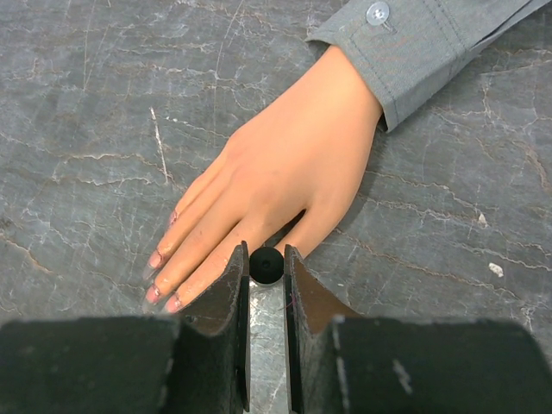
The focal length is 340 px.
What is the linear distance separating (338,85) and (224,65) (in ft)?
0.357

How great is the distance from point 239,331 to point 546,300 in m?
0.171

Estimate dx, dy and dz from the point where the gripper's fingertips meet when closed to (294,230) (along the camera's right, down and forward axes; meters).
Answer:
(0.013, -0.008, 0.041)

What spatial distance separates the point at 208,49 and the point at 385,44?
0.145 meters

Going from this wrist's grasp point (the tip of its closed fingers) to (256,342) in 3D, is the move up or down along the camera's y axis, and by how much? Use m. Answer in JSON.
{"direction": "down", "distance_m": 0.060}

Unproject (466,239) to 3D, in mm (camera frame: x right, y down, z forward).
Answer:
(104, 17, 181)

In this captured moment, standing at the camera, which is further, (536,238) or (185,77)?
(185,77)

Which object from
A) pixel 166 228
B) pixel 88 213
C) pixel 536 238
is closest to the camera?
pixel 536 238

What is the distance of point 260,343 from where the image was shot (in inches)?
7.87

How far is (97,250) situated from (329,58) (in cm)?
20.8

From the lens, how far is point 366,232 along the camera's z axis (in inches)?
7.75

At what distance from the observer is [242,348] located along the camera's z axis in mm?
82

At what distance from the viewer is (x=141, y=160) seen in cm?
25.4

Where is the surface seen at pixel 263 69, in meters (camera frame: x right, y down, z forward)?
(-0.008, -0.099, 0.241)

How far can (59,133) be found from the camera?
285 mm

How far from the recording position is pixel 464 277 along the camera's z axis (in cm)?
17.8

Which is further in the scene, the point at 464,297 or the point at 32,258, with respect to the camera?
the point at 32,258

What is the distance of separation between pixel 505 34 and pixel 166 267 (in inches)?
9.72

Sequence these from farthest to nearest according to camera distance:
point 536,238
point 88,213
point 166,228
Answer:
point 88,213, point 166,228, point 536,238

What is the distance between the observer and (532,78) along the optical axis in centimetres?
18.9

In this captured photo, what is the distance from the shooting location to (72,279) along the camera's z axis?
0.248 m

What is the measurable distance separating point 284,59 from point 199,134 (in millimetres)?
80

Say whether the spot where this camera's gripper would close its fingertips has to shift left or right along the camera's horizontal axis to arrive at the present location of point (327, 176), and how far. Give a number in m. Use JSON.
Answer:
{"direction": "right", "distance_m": 0.030}

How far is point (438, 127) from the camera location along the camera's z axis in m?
0.198

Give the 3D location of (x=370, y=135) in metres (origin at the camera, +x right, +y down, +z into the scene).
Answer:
(0.053, -0.040, 0.187)

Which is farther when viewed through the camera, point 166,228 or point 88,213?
point 88,213

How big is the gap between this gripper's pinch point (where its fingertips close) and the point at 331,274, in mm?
62
